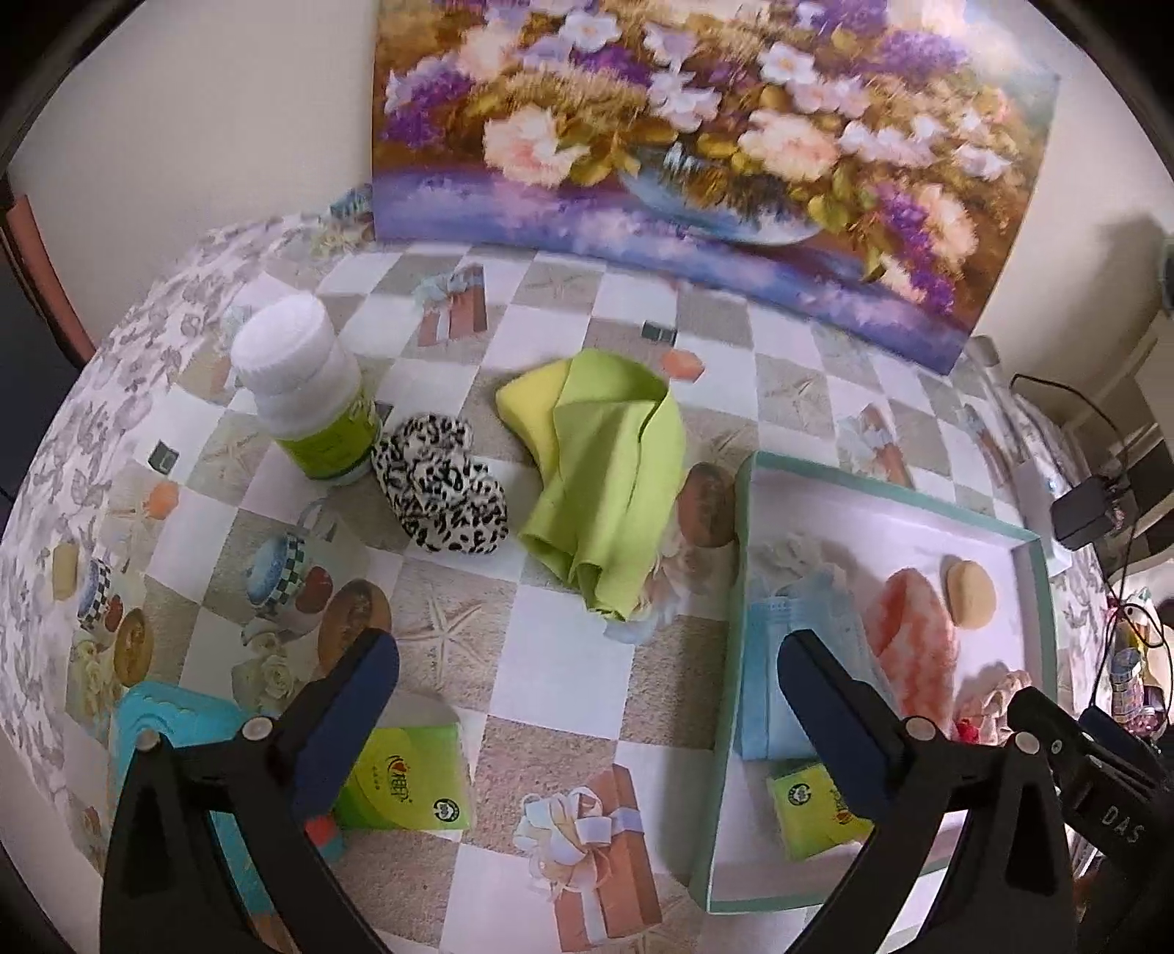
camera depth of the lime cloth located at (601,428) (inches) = 8
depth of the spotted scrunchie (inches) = 8
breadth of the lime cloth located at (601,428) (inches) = 3
